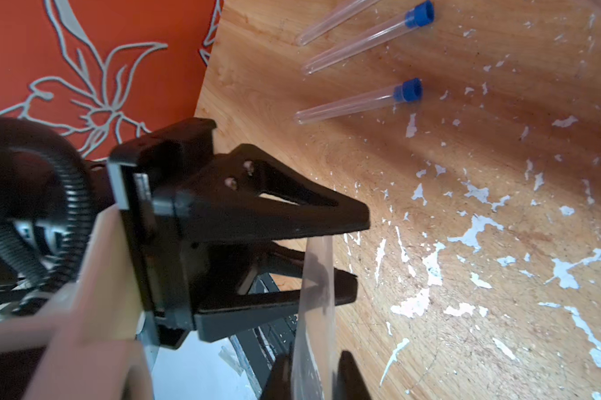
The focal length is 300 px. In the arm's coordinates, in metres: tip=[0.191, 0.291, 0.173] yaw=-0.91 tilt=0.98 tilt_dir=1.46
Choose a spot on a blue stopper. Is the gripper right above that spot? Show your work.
Blue stopper: pixel (420, 16)
Going straight down, the gripper lands at: (488, 306)
Offset right in the image ≈ -0.027 m
Offset up in the image ≈ 0.208 m
Image right, in the arm's axes = (cos(yaw), sin(yaw)) = (cos(-0.91), sin(-0.91)) = (0.614, -0.790)
Image up, in the arm's axes = (-sin(yaw), cos(yaw)) = (0.790, 0.614)
Move = offset right × image right + offset up × image up = -0.027 × (0.614, -0.790) + 0.208 × (0.790, 0.614) = (0.148, 0.149) m
Target = tip + move = (0.191, 0.291) + (0.148, 0.149) = (0.339, 0.440) m
Length of the move = √(0.148² + 0.149²) = 0.210 m
Lined up (within 0.02 m)? 0.210 ≥ 0.02, so no
